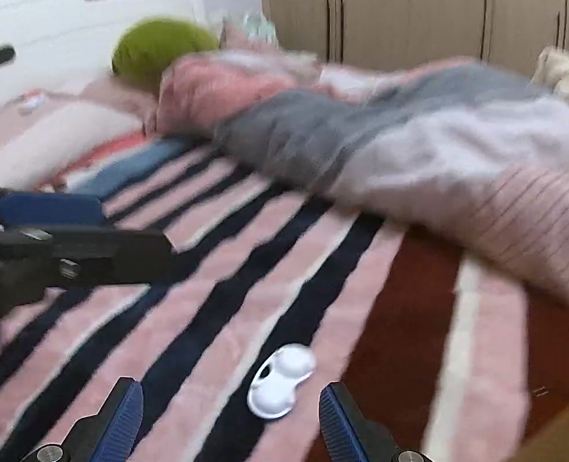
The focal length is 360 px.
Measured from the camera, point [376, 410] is 8.6 inches away.
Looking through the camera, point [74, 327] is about 10.6 inches away.
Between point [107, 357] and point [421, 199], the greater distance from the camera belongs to point [421, 199].
